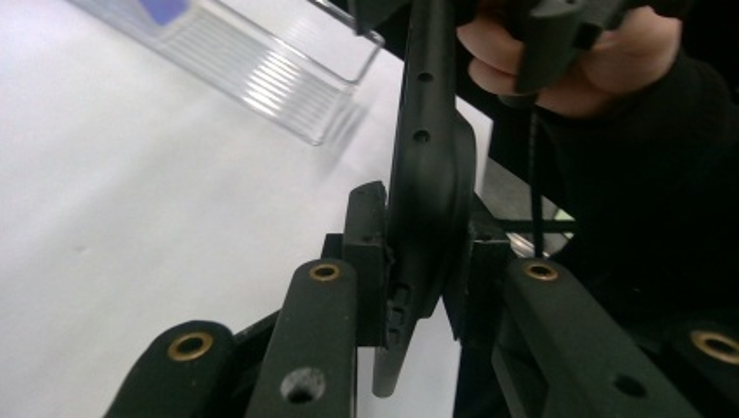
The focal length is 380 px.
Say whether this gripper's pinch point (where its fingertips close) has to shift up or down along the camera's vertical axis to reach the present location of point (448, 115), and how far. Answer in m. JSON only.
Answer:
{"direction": "up", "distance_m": 0.024}

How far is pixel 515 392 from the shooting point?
0.069 metres

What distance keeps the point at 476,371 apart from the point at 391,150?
0.215m

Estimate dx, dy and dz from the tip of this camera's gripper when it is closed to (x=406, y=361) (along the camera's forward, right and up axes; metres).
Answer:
(0.149, 0.016, -0.103)

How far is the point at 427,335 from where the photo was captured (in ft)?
0.920

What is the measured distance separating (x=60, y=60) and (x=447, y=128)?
31.2 centimetres

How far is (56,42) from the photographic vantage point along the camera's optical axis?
0.899 ft

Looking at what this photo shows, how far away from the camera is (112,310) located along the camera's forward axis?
0.651ft

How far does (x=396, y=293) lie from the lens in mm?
94

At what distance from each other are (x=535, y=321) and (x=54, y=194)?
263mm

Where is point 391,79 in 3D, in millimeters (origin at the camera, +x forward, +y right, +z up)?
(457, 26, 157)

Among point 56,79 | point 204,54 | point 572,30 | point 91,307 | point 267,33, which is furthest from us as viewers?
point 267,33

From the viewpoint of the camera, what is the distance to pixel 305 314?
0.203ft

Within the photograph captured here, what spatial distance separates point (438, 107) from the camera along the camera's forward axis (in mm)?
90

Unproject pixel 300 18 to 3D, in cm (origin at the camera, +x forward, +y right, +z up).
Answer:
(43.6, -8.0, 22.1)

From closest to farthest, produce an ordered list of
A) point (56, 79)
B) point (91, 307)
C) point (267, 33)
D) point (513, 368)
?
point (513, 368)
point (91, 307)
point (56, 79)
point (267, 33)

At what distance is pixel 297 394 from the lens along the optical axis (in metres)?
0.049

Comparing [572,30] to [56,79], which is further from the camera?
[56,79]

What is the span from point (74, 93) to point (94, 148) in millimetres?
50

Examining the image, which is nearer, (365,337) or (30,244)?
(365,337)

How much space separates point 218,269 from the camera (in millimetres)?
237

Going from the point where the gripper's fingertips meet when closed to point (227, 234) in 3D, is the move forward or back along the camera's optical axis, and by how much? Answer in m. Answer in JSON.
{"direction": "forward", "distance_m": 0.141}

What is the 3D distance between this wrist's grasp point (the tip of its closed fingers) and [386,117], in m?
0.315

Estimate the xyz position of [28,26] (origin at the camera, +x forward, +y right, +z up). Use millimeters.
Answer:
(271, -245, 131)

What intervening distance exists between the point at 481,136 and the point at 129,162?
384 millimetres

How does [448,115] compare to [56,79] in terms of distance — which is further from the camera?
[56,79]

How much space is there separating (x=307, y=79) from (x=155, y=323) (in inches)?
10.58
